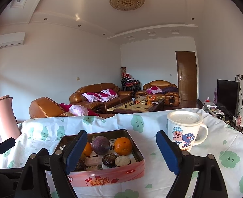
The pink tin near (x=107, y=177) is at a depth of 139 mm.
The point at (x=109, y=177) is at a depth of 140 mm.
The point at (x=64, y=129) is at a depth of 320 mm.
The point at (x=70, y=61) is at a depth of 2511 mm.
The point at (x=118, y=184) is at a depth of 143 mm.
